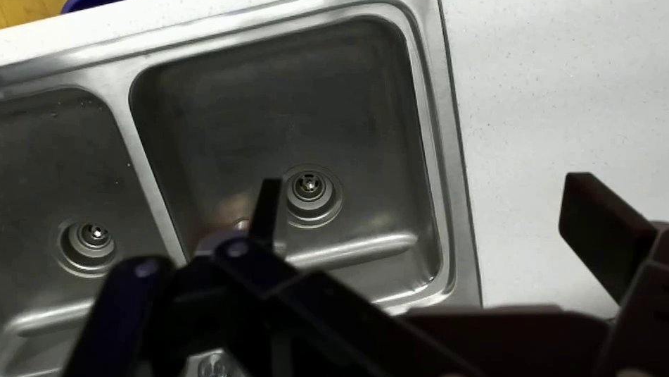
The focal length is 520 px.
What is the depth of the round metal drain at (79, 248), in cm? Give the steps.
Real span ≈ 10.7 cm
Edge pixels: (52, 246), (119, 252)
Span in the image = √((119 − 52)² + (252 − 246)²) = 67 px
Depth = focal length × real span ÷ span in the image = 520 × 10.7 ÷ 67 = 83.0 cm
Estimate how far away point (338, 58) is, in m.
0.76
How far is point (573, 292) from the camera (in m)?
0.79
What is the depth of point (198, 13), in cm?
59.6
